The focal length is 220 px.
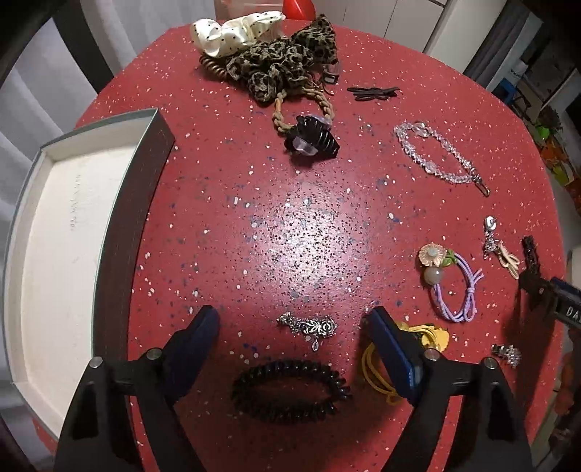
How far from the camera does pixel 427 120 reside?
0.165 m

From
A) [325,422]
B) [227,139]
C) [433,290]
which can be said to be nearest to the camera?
[325,422]

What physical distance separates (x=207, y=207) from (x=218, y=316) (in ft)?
0.216

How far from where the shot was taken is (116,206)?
9.4cm

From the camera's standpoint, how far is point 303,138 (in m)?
0.126

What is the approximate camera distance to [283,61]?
0.440ft

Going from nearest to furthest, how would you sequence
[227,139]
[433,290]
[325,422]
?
[325,422]
[433,290]
[227,139]

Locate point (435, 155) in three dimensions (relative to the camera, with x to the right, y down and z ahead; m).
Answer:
(0.125, -0.080, 0.153)

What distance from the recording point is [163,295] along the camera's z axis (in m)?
0.116

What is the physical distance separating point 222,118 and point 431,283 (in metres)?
0.192

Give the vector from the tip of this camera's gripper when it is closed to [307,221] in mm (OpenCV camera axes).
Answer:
(10, -50, 1)

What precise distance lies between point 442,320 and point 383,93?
0.669 feet

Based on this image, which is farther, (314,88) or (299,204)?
(314,88)

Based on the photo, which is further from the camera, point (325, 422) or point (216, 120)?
point (216, 120)

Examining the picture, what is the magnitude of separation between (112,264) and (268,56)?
184 mm

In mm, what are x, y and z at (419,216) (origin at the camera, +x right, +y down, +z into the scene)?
(88, -21, 136)

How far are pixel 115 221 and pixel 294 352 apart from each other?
12.5 cm

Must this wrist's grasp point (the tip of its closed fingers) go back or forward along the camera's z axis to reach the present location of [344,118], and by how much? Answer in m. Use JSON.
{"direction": "forward", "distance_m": 0.024}

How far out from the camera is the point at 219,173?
0.450ft

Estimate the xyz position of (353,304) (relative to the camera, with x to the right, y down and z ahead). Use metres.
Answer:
(0.035, 0.033, 0.121)

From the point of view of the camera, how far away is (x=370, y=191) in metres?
0.139

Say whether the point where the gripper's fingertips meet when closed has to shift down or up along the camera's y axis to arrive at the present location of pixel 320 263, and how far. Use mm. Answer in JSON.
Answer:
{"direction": "up", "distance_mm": 26}

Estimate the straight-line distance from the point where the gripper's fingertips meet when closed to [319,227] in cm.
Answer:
4.9

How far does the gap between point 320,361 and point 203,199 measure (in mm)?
120

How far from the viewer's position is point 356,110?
0.519 feet

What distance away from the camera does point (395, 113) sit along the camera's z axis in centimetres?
16.2
